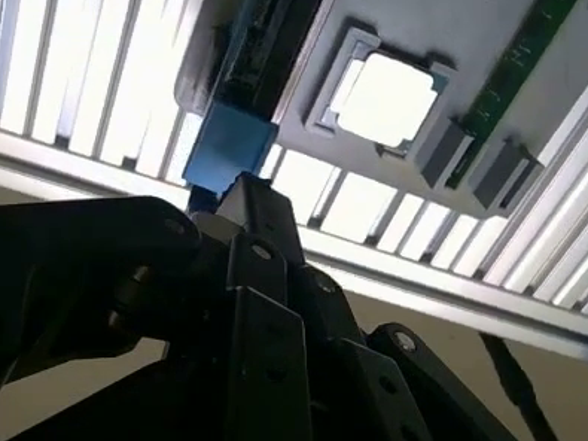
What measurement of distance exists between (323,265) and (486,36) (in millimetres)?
162

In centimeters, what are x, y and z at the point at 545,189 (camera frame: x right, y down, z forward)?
(14.9, -1.8, 36.9)

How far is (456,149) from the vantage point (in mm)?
317

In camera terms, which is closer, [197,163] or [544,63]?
[197,163]

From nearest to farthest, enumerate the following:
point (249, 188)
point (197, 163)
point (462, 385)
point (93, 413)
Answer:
point (93, 413), point (462, 385), point (249, 188), point (197, 163)

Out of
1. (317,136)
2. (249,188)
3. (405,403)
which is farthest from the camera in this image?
(317,136)

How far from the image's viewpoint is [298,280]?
123mm

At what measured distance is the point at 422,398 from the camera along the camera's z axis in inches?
4.35

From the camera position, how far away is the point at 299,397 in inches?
3.26

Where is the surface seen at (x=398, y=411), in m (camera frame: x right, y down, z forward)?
(0.016, 0.029, 0.090)

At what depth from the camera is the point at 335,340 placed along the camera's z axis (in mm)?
106

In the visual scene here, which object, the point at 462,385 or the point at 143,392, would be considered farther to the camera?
the point at 462,385

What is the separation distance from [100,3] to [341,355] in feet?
0.840

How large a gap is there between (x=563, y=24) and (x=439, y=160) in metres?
0.085

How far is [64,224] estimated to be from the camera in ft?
0.309

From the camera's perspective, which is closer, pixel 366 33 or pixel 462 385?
pixel 462 385

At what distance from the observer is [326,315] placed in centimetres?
11.5

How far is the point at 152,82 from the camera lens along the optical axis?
1.034 feet

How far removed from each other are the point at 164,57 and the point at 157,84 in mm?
15

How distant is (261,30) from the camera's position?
0.518 feet

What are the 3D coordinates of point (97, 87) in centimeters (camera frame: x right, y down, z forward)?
(-10.7, -7.3, 31.4)

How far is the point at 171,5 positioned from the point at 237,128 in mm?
161

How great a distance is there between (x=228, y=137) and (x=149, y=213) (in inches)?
2.40
